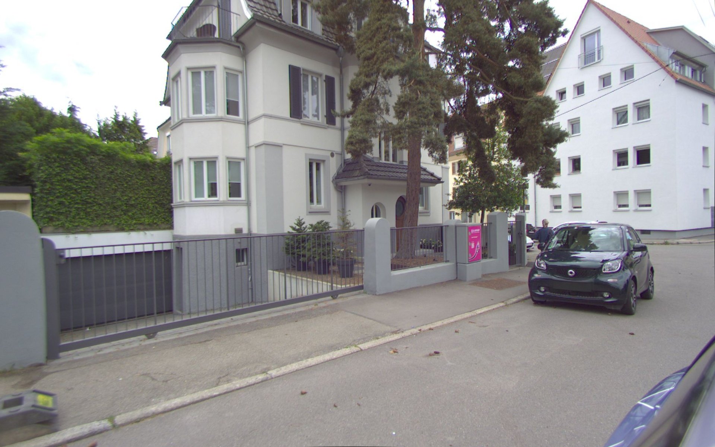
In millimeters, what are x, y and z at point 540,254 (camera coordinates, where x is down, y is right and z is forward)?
(668, 3674, 7226)

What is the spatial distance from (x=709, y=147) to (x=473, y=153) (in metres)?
23.3

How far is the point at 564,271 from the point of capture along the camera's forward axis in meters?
6.76

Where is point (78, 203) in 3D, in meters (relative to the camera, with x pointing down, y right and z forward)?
(-0.51, -9.54, 12.85)

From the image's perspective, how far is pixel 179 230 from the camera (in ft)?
44.2

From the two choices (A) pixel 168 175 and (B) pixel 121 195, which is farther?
(A) pixel 168 175

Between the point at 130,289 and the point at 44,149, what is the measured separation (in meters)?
5.44

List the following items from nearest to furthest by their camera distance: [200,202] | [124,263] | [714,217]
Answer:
1. [200,202]
2. [124,263]
3. [714,217]

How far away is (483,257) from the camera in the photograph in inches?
429

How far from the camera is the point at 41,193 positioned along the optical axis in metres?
12.2

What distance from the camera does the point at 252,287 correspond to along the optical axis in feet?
43.6

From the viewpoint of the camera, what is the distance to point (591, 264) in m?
6.47

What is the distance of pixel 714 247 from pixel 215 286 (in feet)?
70.8

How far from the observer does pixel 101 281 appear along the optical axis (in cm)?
1321

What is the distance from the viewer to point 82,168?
1290cm

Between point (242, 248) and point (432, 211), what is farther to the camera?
point (432, 211)

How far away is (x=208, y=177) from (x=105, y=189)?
391cm

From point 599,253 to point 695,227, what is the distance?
2481cm

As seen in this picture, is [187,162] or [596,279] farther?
[187,162]

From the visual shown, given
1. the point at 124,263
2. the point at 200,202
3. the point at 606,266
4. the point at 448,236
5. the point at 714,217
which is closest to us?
the point at 606,266

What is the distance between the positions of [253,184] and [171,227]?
4212mm

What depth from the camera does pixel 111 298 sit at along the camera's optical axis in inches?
530

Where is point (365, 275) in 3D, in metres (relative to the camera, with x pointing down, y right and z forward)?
(1.15, 0.27, 7.82)
